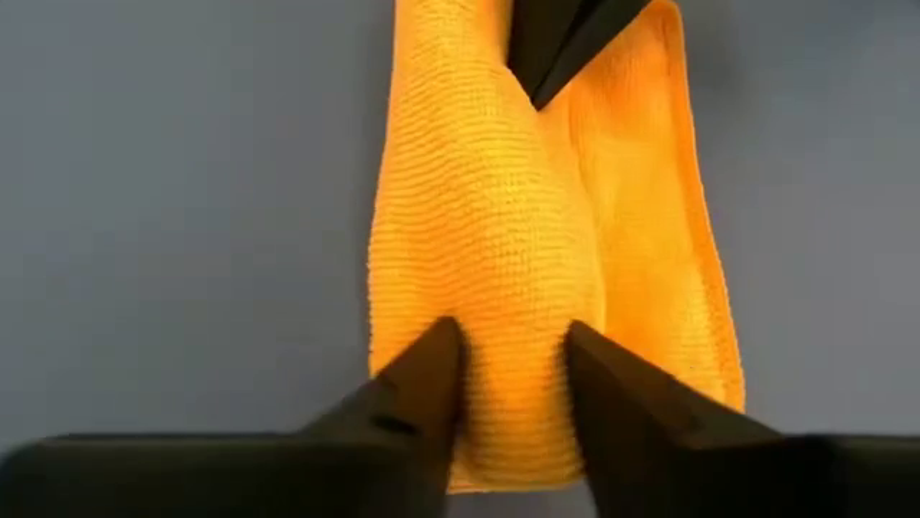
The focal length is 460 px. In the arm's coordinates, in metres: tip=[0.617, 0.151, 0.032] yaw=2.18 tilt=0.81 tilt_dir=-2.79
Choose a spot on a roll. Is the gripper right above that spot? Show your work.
Roll: pixel (511, 359)
Spot straight below the gripper: (504, 339)
Offset right in the image: about -0.004 m
Offset up in the image: about -0.008 m
Image right, in the arm's axes = (cos(yaw), sin(yaw)) = (cos(2.18), sin(2.18)) = (-0.572, 0.820)
Image up, in the arm's axes = (-sin(yaw), cos(yaw)) = (-0.820, -0.572)
Move = offset right * image right + offset up * image up = -0.004 * (-0.572, 0.820) + (-0.008) * (-0.820, -0.572) = (0.009, 0.001) m
New position = tip + move = (0.617, 0.151) + (0.009, 0.001) = (0.626, 0.152) m
Length of the move = sqrt(0.009^2 + 0.001^2) = 0.009 m
Lined up (within 0.02 m)? 0.009 < 0.02, so yes
